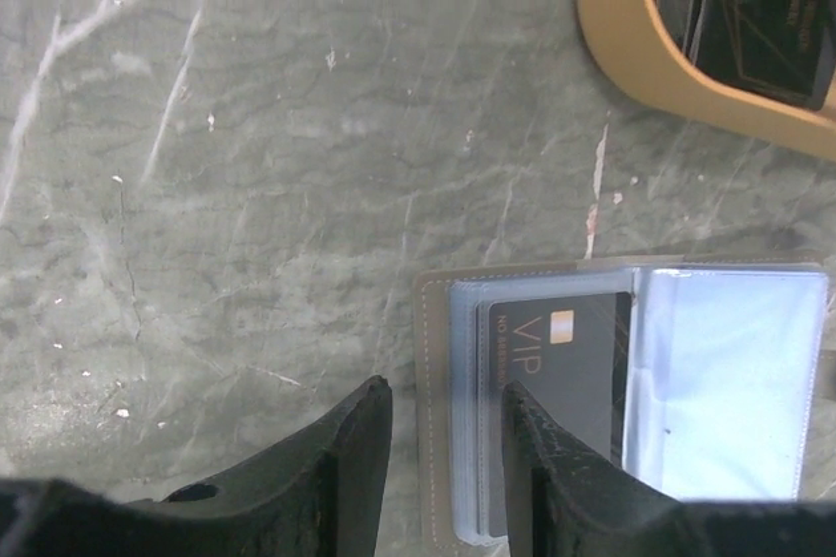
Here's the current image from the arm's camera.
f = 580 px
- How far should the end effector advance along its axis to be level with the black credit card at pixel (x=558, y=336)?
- 3.8cm.
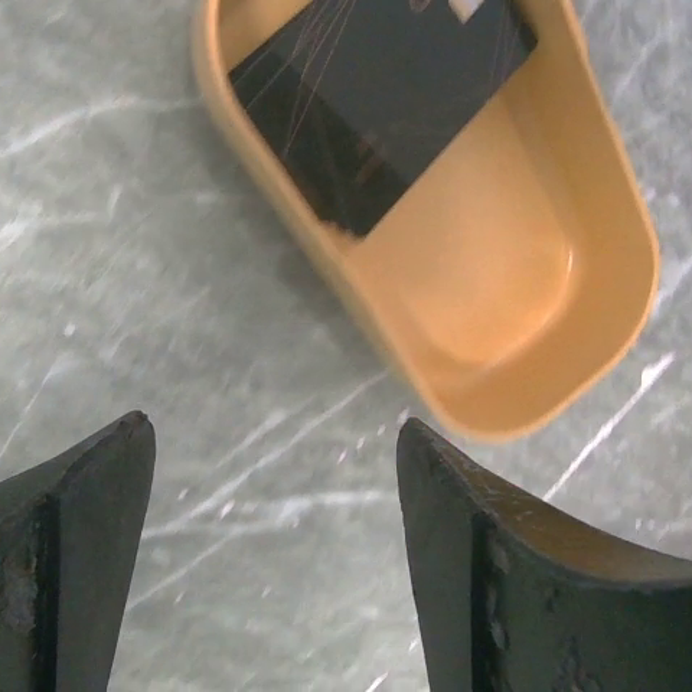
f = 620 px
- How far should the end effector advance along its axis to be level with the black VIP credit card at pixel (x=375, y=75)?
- 9.8cm.
